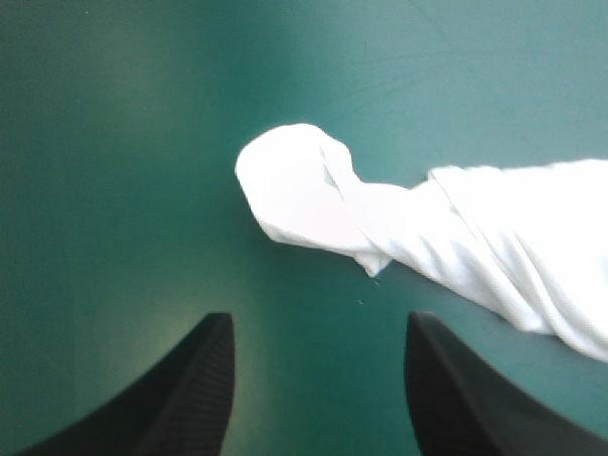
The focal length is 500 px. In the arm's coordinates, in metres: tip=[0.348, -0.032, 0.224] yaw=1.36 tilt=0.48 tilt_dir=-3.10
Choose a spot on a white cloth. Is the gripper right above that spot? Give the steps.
White cloth: at (540, 244)
Going straight down, the gripper lands at: (358, 302)
Error right in the picture ≈ 0.087 m
Error up in the picture ≈ 0.027 m
Picture right, in the arm's axes = (cos(yaw), sin(yaw)) = (cos(1.36), sin(1.36)) = (0.209, 0.978)
Picture up, in the arm's axes = (-sin(yaw), cos(yaw)) = (-0.978, 0.209)
Move = error right × picture right + error up × picture up = 0.087 × (0.209, 0.978) + 0.027 × (-0.978, 0.209) = (-0.008, 0.091) m
New position = tip + move = (0.348, -0.032) + (-0.008, 0.091) = (0.340, 0.059) m
Distance to move = √((-0.008)² + 0.091²) = 0.091 m
Lined up (within 0.02 m)? 0.091 ≥ 0.02, so no
